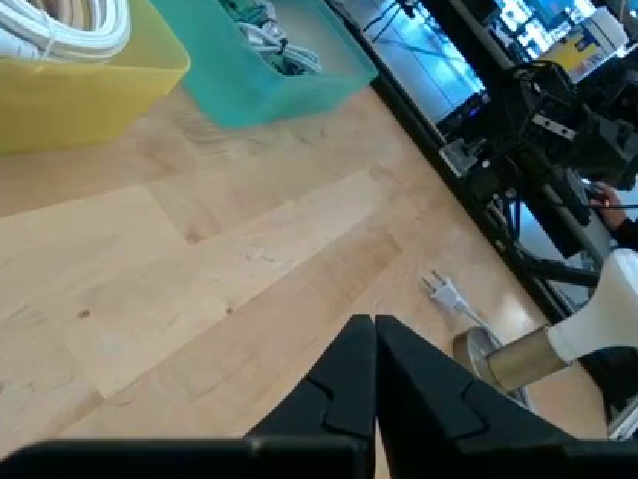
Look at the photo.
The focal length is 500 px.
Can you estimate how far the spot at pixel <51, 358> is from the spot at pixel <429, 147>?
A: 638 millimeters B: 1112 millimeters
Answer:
A
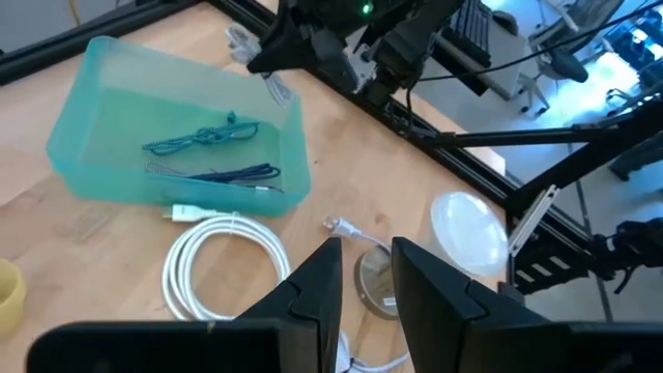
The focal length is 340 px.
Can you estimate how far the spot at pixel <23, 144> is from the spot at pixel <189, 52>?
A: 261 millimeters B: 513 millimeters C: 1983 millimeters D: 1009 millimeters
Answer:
A
